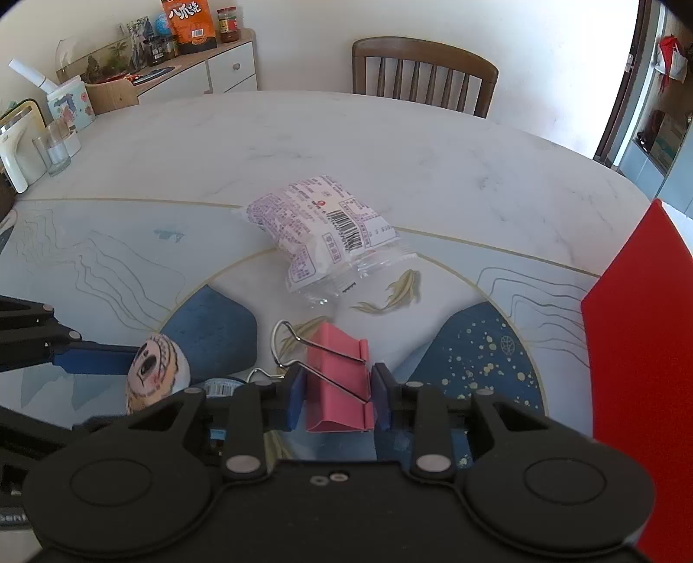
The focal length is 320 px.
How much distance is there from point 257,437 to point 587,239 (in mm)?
306

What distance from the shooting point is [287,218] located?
7.07 inches

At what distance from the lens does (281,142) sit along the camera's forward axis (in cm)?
31.2

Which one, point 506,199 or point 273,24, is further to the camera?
point 273,24

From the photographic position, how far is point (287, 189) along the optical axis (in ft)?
0.63

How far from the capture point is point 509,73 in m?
0.73

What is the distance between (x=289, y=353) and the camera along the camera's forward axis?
0.563 feet

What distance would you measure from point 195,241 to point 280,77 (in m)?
1.01

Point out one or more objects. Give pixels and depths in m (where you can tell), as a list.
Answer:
- pink binder clip [338,381]: 0.129 m
- sealed snack packet [320,229]: 0.173 m
- wooden chair [426,53]: 0.716 m
- toy [156,368]

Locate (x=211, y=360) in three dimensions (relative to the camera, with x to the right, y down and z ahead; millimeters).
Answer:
(-72, 36, 167)

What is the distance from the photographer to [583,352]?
6.60 inches

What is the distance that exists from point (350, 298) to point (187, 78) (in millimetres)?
771

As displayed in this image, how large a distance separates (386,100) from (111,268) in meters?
0.41

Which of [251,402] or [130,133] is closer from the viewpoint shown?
[251,402]

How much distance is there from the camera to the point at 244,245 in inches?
8.63

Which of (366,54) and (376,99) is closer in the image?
(376,99)

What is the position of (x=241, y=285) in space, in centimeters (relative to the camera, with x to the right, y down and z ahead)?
(-6.3, -0.7, 19.9)

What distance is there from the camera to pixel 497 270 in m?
0.21
